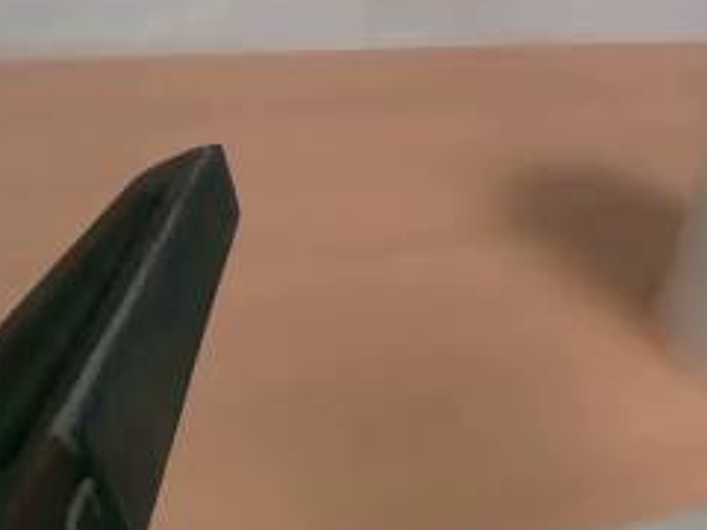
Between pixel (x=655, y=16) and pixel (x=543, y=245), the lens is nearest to pixel (x=543, y=245).
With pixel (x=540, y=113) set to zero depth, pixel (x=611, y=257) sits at -0.189 metres.
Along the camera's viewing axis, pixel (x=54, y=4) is 0.879 metres out.
